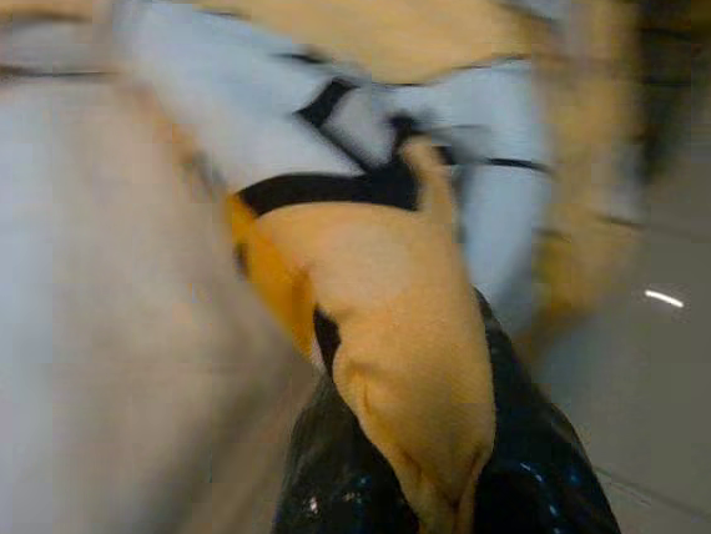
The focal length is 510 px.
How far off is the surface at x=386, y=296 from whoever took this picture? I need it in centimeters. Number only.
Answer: 6.5
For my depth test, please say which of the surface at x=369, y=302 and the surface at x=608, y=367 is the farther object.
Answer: surface at x=608, y=367
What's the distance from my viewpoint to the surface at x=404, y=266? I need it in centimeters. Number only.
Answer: 6.8
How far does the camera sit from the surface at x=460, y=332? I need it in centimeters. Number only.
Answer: 6.3
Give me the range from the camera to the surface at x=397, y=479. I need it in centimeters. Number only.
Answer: 5.7
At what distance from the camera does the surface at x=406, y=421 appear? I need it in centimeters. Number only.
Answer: 5.8
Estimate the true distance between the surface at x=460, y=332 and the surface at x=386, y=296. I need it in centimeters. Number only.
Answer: 1.0
